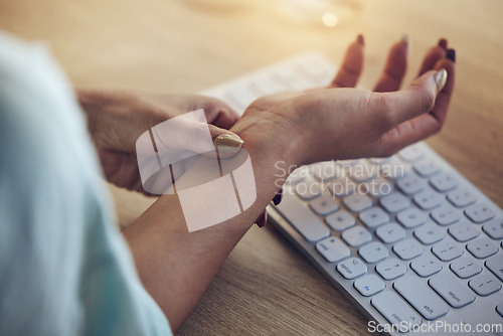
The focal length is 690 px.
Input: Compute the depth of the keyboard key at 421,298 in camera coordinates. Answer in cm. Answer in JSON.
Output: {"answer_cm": 42.1}
